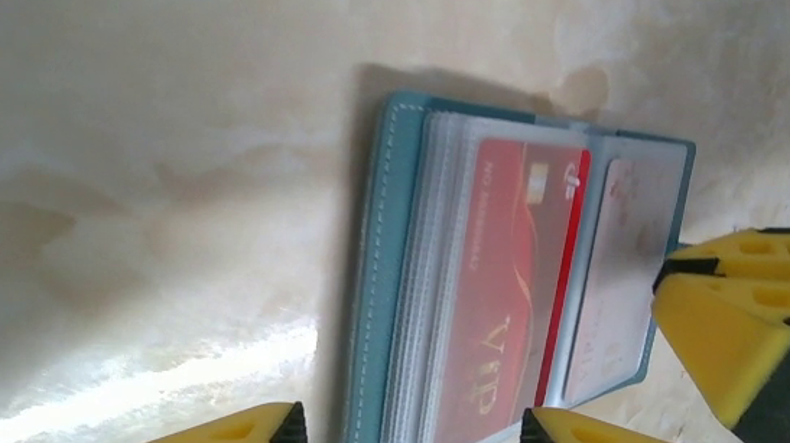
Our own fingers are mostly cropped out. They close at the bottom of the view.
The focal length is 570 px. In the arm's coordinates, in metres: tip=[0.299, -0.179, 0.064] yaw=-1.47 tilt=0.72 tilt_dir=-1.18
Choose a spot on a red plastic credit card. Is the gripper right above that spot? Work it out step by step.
Red plastic credit card: pixel (511, 293)
Where the gripper would land: (271, 329)
Offset right in the picture ≈ 0.063 m
Offset up in the picture ≈ -0.001 m
Picture right, in the arm's axes = (cos(yaw), sin(yaw)) = (cos(-1.47), sin(-1.47)) = (0.101, -0.995)
Picture up, in the arm's axes = (-sin(yaw), cos(yaw)) = (0.995, 0.101)
Move = offset right * picture right + offset up * picture up = 0.063 * (0.101, -0.995) + (-0.001) * (0.995, 0.101) = (0.005, -0.063) m
Goal = tip + move = (0.299, -0.179) + (0.005, -0.063) = (0.304, -0.242) m
Length of the move = sqrt(0.005^2 + (-0.063)^2) = 0.063 m
Lined up (within 0.02 m)? 0.063 >= 0.02, so no
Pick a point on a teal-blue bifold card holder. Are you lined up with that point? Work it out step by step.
Teal-blue bifold card holder: pixel (366, 308)
Where the gripper would land: (271, 329)
Offset right in the picture ≈ 0.020 m
Offset up in the picture ≈ 0.003 m
Picture right, in the arm's axes = (cos(yaw), sin(yaw)) = (cos(-1.47), sin(-1.47)) = (0.101, -0.995)
Picture up, in the arm's axes = (-sin(yaw), cos(yaw)) = (0.995, 0.101)
Move = offset right * picture right + offset up * picture up = 0.020 * (0.101, -0.995) + 0.003 * (0.995, 0.101) = (0.005, -0.020) m
Goal = tip + move = (0.299, -0.179) + (0.005, -0.020) = (0.304, -0.199) m
Length of the move = sqrt(0.005^2 + (-0.020)^2) = 0.021 m
Lined up (within 0.02 m)? 0.021 >= 0.02, so no
